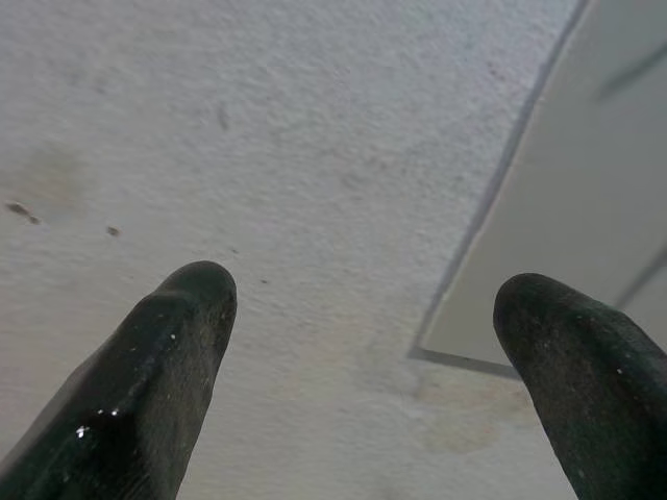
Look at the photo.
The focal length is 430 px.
### For this image, is the camera closer to pixel [532, 46] or not, when compared with pixel [194, 421]?
(A) No (B) Yes
(A) No

### closer to camera: pixel [93, 370] or pixel [147, 165]?
(A) pixel [147, 165] (B) pixel [93, 370]
(B) pixel [93, 370]

### What distance separates pixel [241, 79] from the camera?
(A) 139 millimetres (B) 298 millimetres (C) 65 millimetres (D) 639 millimetres
(A) 139 millimetres

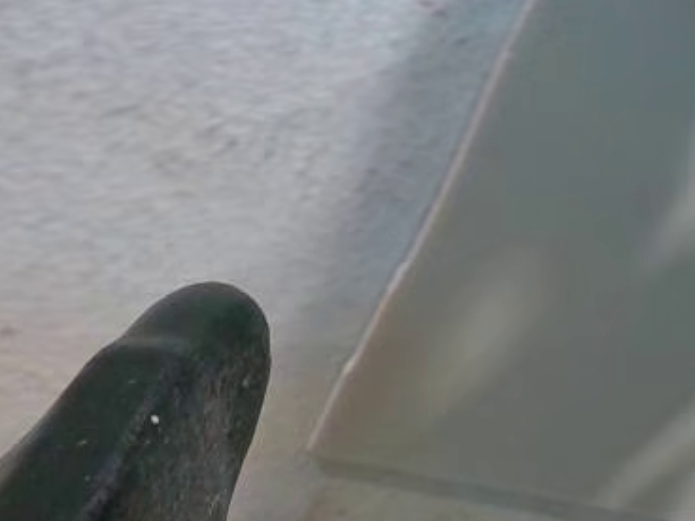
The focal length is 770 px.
### For this image, is the camera closer to pixel [357, 501] or not, when compared with pixel [231, 197]?
(A) No (B) Yes
(A) No

### closer to camera: pixel [416, 261] or pixel [286, 508]?
(A) pixel [286, 508] (B) pixel [416, 261]
(B) pixel [416, 261]

### What distance separates pixel [114, 376] from the camera?
(A) 106 millimetres (B) 75 millimetres
(B) 75 millimetres

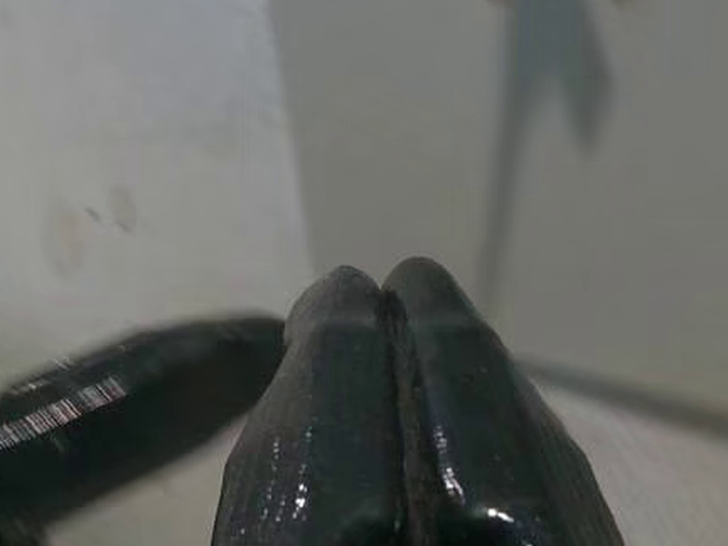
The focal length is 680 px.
### For this image, is the camera closer to pixel [270, 169] or not, when compared with pixel [22, 454]?
(A) Yes (B) No
(B) No

### closer to camera: pixel [337, 248] or pixel [177, 447]?
(A) pixel [337, 248] (B) pixel [177, 447]
(B) pixel [177, 447]

### What distance separates pixel [695, 449] from the camera?
(A) 118 millimetres (B) 82 millimetres (C) 169 millimetres
(C) 169 millimetres

